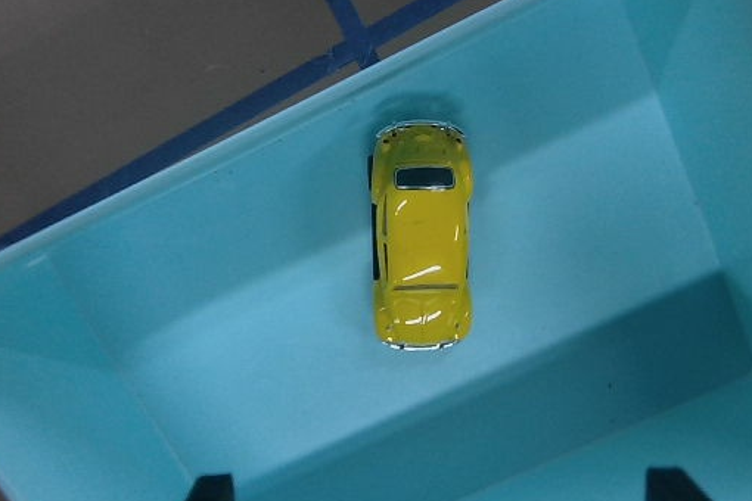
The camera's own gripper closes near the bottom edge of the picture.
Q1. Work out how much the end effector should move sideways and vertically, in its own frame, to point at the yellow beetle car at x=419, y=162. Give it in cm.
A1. Right by 0.2 centimetres, up by 7.9 centimetres.

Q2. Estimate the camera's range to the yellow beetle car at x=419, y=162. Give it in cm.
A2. Around 29.8 centimetres.

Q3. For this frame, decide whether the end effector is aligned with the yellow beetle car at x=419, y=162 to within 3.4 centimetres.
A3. No.

